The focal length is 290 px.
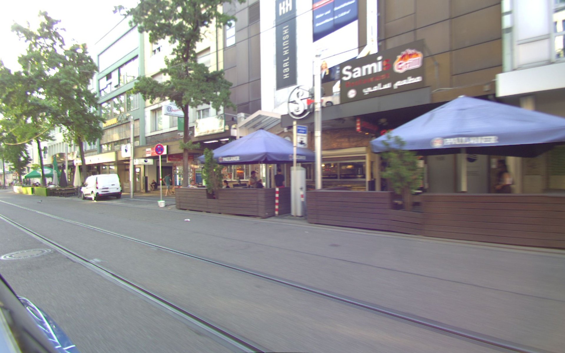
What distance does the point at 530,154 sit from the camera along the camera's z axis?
28.5 feet

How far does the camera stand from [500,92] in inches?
313

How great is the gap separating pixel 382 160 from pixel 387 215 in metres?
6.95

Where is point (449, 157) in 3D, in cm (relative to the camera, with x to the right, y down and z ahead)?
(666, -68, 1139)

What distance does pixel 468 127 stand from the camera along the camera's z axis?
21.3ft

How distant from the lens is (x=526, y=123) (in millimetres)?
5896

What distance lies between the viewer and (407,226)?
7.00 meters

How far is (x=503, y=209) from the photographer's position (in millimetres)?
5788

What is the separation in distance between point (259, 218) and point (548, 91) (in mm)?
9212

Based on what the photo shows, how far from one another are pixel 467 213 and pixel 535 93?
4556 millimetres

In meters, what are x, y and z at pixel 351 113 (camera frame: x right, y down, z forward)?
(2.73, -2.21, 10.89)

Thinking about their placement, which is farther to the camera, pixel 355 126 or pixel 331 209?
pixel 355 126

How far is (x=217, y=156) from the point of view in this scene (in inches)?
469

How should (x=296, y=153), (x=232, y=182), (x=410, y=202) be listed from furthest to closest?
(x=232, y=182) > (x=296, y=153) > (x=410, y=202)

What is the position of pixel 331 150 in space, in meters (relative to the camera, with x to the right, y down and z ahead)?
(2.52, -1.13, 13.83)

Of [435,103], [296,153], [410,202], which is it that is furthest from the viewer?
[296,153]

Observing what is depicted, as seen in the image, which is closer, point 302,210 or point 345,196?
point 345,196

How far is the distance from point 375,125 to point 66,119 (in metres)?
26.4

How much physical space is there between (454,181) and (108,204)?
1851 centimetres

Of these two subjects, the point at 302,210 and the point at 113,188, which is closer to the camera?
the point at 302,210

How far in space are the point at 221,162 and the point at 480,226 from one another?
28.8 ft

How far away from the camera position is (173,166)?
23.9 m

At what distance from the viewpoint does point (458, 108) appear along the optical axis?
7348 mm
